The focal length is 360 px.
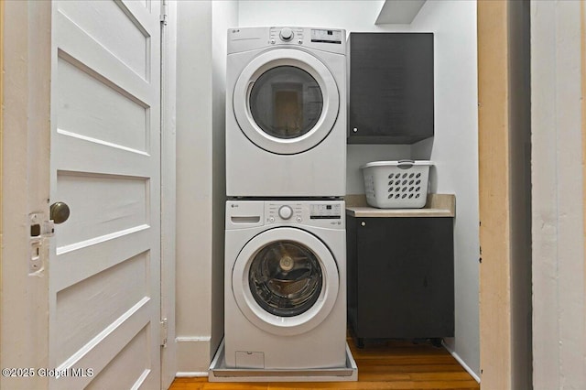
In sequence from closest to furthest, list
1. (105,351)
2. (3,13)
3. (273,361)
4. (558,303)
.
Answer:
1. (558,303)
2. (3,13)
3. (105,351)
4. (273,361)

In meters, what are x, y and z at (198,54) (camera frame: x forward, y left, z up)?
(1.74, 0.46, 0.68)

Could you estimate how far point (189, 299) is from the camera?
5.65ft

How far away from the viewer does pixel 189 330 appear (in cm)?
172

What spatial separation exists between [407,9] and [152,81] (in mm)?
1736

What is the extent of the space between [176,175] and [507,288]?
1545 mm

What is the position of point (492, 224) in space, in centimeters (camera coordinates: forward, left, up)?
(46, -25, -4)

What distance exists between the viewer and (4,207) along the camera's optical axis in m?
0.48

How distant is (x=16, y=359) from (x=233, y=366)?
1.34 meters

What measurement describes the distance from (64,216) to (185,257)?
1011mm

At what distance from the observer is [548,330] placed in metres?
0.36

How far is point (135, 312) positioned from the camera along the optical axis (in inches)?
49.9

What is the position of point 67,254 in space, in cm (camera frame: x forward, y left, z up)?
(88, 56, -15)

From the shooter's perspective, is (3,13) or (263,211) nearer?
(3,13)

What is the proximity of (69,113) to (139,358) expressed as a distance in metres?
0.90

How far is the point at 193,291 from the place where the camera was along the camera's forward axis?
5.65ft

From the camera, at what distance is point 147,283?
1402 mm

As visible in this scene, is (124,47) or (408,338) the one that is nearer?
(124,47)

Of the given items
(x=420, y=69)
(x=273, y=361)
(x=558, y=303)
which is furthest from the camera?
(x=420, y=69)

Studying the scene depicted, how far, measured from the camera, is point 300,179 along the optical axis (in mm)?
1749

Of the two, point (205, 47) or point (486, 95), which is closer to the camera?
point (486, 95)

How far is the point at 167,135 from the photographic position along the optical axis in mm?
1586

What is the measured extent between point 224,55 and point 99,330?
5.29ft
